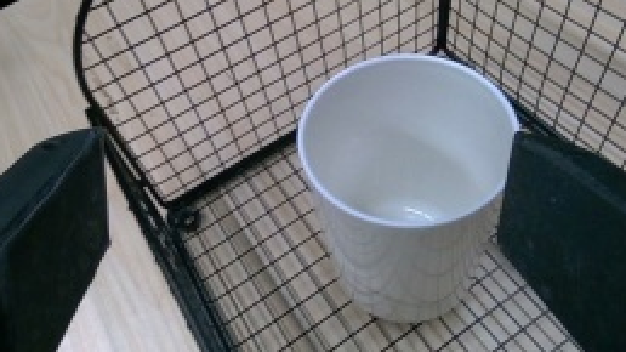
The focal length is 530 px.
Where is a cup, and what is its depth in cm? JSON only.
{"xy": [406, 180], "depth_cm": 25.9}
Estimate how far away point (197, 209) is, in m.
0.30
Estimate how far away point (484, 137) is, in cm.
19.8
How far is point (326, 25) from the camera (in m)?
0.39
